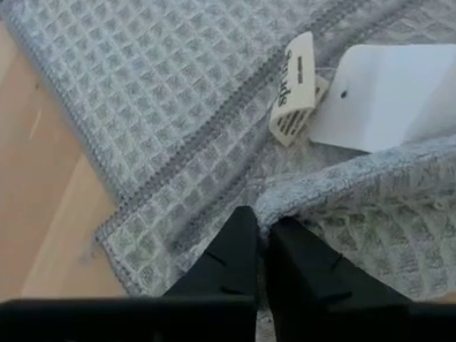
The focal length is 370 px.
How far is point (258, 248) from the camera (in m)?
0.080
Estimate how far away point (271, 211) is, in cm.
9.7
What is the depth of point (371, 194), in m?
0.103
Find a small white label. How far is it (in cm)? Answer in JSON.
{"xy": [303, 88], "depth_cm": 11.6}
